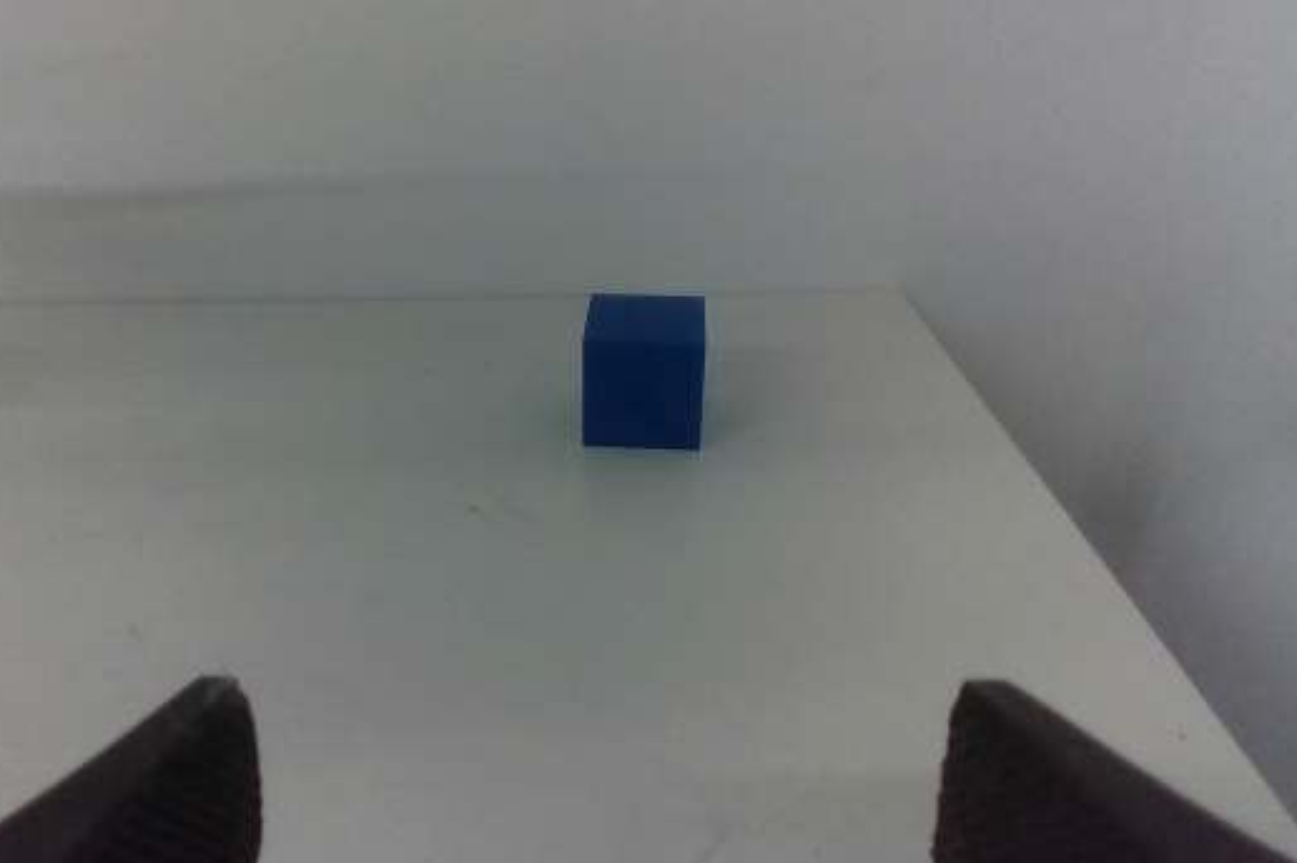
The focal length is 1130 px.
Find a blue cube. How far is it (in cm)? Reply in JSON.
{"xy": [645, 367], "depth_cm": 46.6}
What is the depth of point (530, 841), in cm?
30.1
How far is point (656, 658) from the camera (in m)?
0.37
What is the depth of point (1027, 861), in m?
0.10
